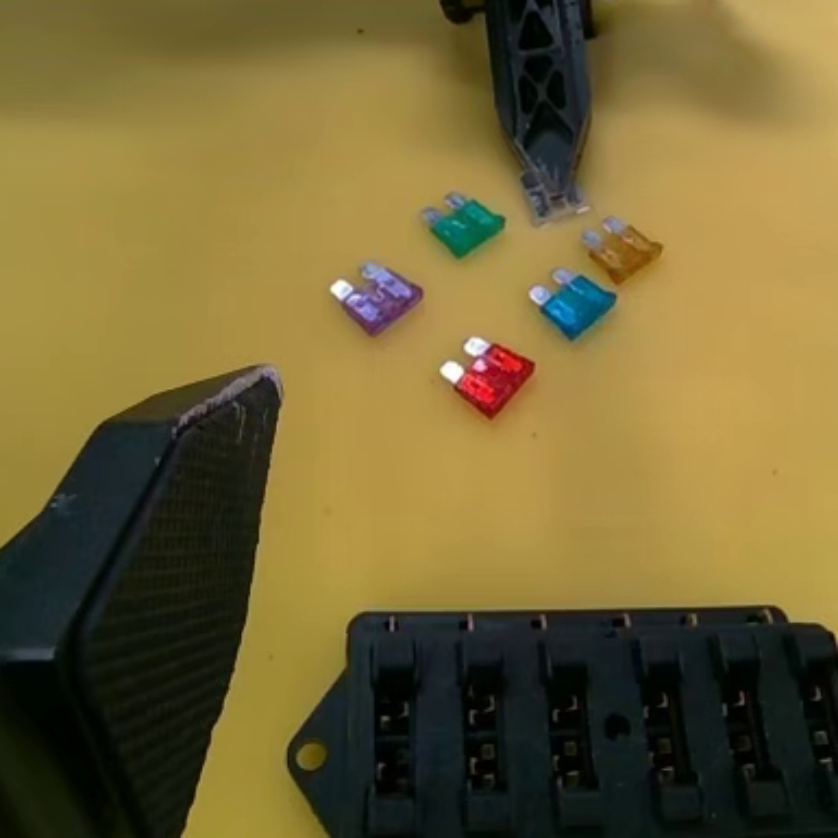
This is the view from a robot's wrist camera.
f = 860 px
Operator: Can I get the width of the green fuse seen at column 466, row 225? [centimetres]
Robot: 1.7 centimetres
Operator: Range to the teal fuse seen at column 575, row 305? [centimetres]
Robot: 22.2 centimetres
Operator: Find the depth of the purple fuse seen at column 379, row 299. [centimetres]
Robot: 22.2 centimetres
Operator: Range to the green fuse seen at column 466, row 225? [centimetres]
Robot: 24.0 centimetres
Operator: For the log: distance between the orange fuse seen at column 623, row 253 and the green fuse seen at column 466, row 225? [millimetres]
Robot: 44 millimetres
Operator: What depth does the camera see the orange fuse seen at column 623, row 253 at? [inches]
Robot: 9.2 inches
